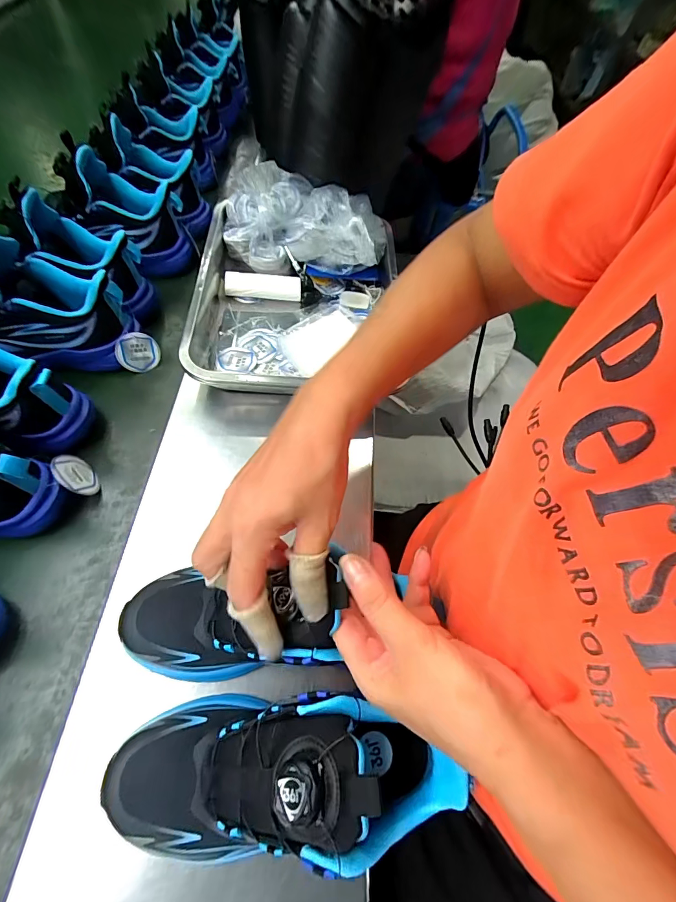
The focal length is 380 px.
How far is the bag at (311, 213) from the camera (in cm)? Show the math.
Edges: (224, 223), (385, 223)
True size ≈ 22.3 cm
Size in pixels = 385 − 224 = 161 px
Depth = focal length × true size / size in pixels = 380 × 22.3 / 161 = 52.6 cm
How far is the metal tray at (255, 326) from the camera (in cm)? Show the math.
Edges: (226, 200), (185, 372)
True size ≈ 23.4 cm
Size in pixels = √((226 − 185)² + (372 − 200)²) = 177 px
Depth = focal length × true size / size in pixels = 380 × 23.4 / 177 = 50.2 cm
